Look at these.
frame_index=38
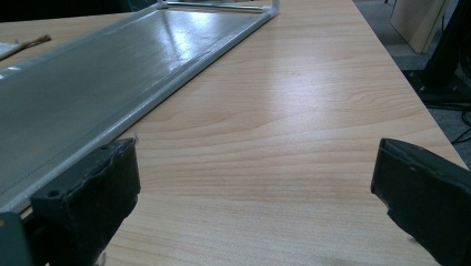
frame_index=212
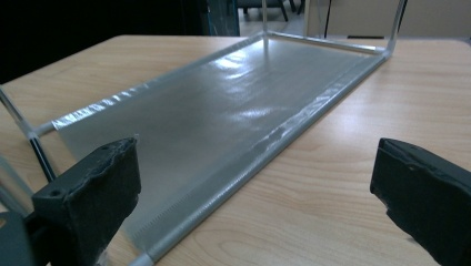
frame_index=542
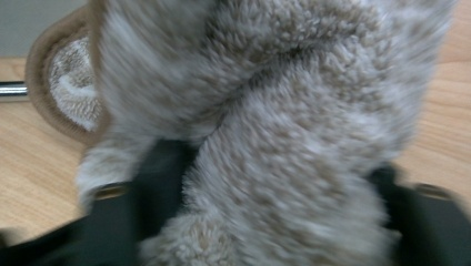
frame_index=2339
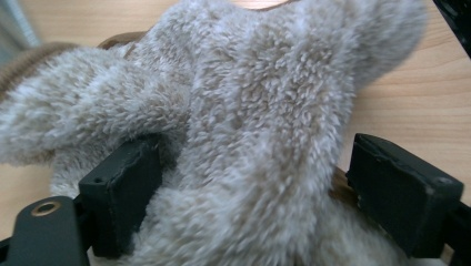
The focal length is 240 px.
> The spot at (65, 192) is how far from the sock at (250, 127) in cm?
about 7.1 cm
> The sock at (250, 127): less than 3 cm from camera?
no
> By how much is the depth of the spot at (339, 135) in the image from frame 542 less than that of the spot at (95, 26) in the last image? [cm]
12.4 cm
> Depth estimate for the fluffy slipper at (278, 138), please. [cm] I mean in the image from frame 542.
about 6.3 cm
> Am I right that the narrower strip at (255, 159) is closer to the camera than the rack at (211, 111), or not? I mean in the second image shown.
yes
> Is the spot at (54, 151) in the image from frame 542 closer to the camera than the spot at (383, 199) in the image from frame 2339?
no
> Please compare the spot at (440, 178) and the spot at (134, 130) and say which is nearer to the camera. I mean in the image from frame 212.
the spot at (440, 178)
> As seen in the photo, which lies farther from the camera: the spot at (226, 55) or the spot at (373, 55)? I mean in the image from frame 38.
the spot at (226, 55)
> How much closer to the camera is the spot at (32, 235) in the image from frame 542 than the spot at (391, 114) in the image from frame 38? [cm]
9.4 cm
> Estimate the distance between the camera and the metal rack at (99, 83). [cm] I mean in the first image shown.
about 27.8 cm
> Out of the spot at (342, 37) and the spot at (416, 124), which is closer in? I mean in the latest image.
the spot at (342, 37)
